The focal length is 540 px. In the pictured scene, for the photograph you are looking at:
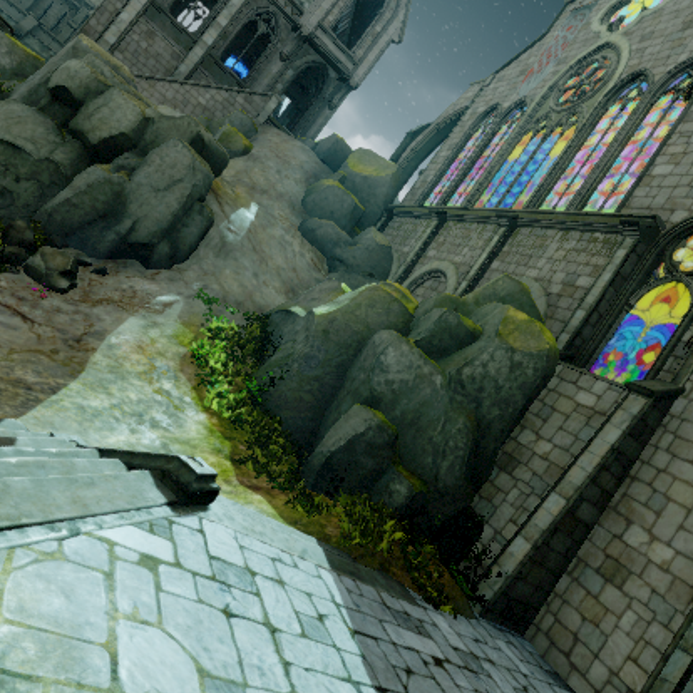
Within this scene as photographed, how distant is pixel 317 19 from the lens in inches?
1199

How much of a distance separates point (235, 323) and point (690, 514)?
12.6m

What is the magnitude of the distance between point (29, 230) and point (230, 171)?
1085 cm

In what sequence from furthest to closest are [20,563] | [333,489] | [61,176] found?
[61,176], [333,489], [20,563]

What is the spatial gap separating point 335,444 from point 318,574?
4.05 m

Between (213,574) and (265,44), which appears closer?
(213,574)

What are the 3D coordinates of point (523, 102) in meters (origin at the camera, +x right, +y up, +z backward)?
(8.58, 11.77, -25.07)

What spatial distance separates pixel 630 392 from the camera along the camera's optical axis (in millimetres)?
11470

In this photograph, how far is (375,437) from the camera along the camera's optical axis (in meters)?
11.4

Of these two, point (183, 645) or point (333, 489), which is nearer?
point (183, 645)

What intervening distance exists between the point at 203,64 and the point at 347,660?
104 feet

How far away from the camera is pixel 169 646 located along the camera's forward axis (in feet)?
14.7

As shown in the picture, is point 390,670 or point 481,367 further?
point 481,367

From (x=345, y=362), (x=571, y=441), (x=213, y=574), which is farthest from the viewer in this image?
(x=345, y=362)

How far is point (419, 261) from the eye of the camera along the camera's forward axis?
23.5 meters

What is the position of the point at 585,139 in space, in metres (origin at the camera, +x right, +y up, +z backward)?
(9.18, 7.93, -19.68)

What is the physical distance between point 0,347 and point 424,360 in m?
8.65

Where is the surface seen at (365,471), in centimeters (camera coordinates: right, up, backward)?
(45, -267, -1150)

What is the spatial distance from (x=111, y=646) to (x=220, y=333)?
11.7 metres

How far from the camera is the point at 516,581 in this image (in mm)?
10742

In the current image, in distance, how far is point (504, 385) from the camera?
1218 cm

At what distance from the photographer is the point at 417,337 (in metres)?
13.5

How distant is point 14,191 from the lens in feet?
55.8
